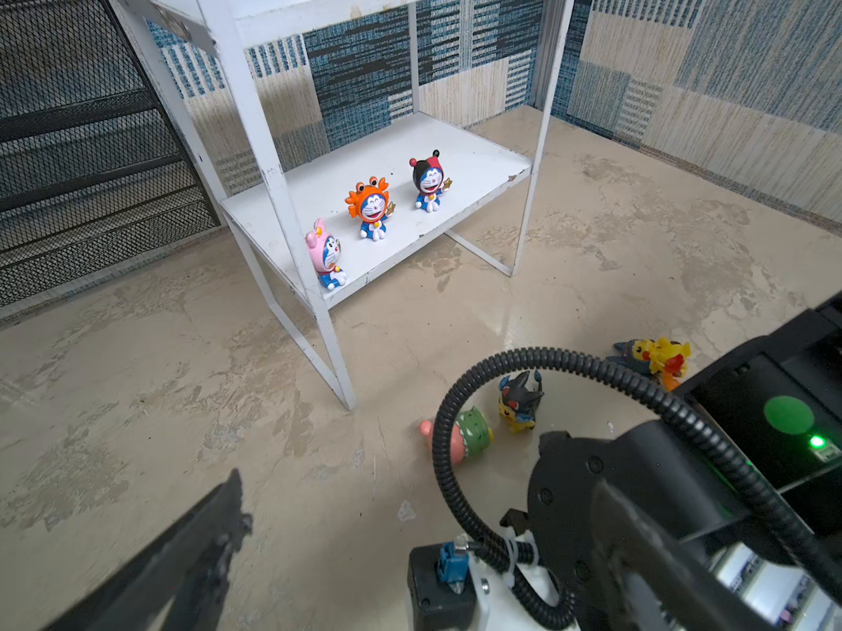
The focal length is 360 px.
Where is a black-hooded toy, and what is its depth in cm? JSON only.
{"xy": [521, 398], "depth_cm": 33.5}
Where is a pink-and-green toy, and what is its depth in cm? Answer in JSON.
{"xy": [471, 431], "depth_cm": 33.7}
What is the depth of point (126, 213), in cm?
54.7
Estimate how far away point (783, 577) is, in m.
0.291
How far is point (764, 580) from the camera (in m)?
0.291
